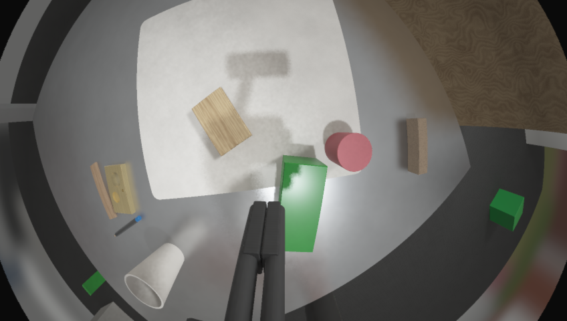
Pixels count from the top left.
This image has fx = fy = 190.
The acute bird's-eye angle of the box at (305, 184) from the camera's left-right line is 84°.
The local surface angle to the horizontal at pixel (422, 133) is 2°.
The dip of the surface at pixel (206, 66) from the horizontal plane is 0°.
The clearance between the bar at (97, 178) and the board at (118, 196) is 1.5 cm.
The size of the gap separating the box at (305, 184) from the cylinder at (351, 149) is 1.3 cm.
